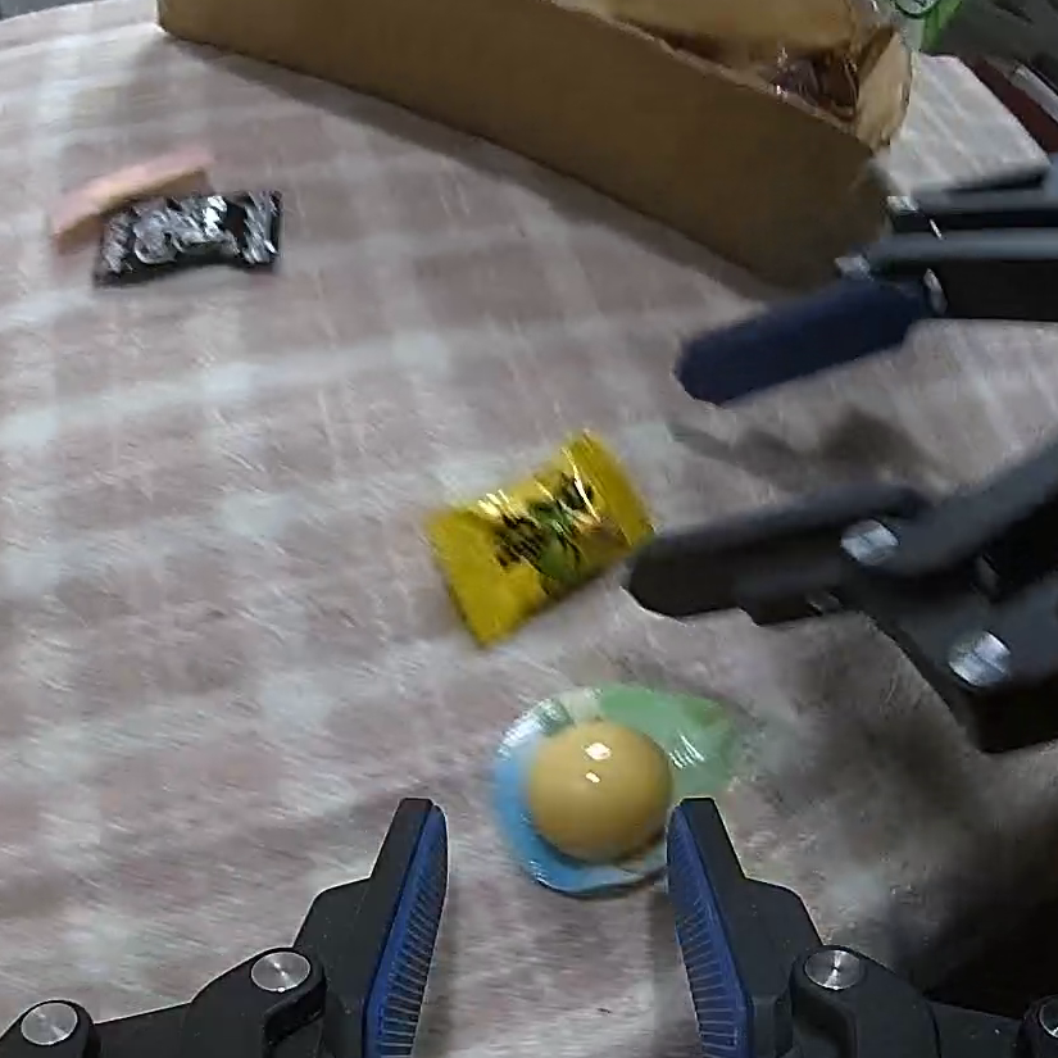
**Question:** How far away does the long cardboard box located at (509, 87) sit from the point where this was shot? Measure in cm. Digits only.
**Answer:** 19.7

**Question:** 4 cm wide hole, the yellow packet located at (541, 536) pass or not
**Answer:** Yes.

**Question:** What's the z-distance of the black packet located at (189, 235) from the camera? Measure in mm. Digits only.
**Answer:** 169

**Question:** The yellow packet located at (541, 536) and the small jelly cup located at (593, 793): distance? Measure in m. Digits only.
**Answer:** 0.055

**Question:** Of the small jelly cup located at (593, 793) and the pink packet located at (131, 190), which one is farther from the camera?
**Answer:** pink packet

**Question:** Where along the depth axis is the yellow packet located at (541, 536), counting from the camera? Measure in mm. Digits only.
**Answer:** 162

